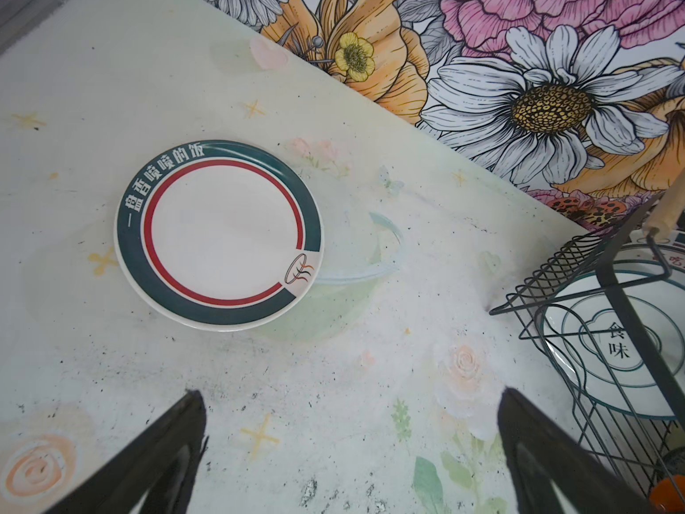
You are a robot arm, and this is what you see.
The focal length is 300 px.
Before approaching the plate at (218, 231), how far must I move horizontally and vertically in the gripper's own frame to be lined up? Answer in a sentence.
In gripper coordinates, pointing the fingers straight at the plate at (218, 231) calls for a shift of 5.0 in to the left and 1.4 in down.

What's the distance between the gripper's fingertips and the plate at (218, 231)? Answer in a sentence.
Distance from the claw tips to the plate at (218, 231) is estimated at 9.5 in.

